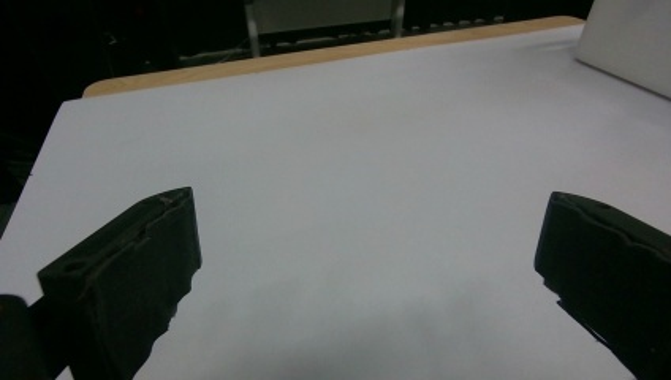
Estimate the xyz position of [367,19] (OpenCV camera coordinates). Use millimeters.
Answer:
(162, -858, 1719)

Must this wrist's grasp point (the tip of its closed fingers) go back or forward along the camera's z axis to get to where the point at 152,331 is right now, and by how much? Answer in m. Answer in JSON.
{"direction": "back", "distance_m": 0.044}

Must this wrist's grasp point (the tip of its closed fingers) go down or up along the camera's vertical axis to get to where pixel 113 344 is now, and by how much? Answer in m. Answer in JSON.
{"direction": "down", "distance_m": 0.019}

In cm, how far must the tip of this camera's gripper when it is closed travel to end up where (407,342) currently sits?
8.7

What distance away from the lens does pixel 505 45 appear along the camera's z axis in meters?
0.46

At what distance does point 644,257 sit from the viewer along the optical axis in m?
0.06

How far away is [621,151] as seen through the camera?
0.28m

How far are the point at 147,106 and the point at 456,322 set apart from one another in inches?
13.07

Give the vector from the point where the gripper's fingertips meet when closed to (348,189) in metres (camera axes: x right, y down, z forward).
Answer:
(0.000, -0.009, 0.133)

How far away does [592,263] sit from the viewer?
2.95 inches

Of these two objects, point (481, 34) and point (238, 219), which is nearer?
point (238, 219)

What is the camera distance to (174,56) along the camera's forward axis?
4.664 ft

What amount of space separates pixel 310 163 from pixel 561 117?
9.47 inches

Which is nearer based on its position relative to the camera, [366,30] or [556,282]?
[556,282]

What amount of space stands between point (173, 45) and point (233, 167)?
4.591ft

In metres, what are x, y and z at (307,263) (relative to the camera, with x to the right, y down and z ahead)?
(-0.016, 0.042, 0.199)

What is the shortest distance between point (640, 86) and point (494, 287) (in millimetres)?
341

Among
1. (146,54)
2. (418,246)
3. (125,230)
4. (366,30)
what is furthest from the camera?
(366,30)

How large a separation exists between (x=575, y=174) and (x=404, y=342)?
0.20m

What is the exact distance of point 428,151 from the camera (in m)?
0.28

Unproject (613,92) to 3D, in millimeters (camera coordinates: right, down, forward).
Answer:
(292, -103, 359)

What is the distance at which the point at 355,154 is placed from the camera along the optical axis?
0.912 feet

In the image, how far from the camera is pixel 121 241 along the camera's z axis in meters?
0.06

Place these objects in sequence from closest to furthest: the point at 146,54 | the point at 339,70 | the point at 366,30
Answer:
the point at 339,70, the point at 146,54, the point at 366,30

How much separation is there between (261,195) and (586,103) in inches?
12.99

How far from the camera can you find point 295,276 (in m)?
0.19

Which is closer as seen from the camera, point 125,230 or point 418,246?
point 125,230
